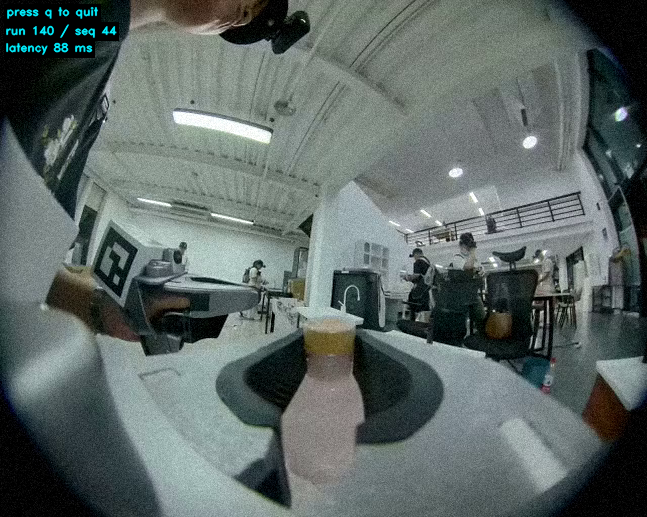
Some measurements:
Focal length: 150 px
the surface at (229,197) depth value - 3.2 metres
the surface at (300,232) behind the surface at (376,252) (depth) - 1.4 metres
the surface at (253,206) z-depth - 3.7 metres
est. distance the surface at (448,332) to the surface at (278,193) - 3.6 metres
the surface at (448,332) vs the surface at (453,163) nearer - The surface at (448,332)
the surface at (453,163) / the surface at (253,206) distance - 7.0 metres
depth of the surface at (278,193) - 3.0 metres
